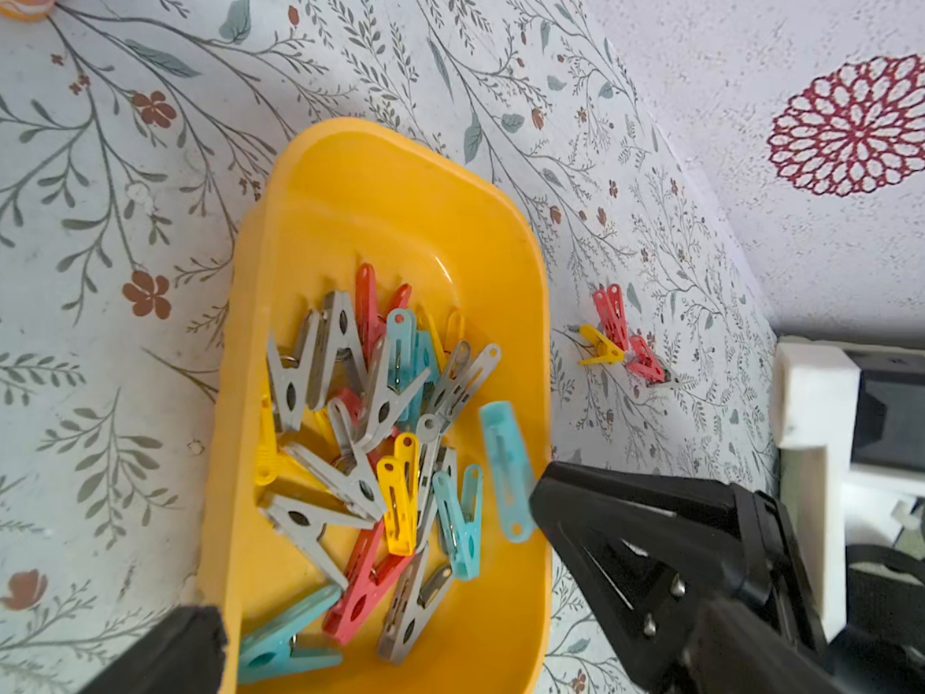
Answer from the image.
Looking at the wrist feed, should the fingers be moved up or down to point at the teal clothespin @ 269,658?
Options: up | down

down

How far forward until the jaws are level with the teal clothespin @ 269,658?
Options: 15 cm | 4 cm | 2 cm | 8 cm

8 cm

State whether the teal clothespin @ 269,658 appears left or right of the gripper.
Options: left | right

left

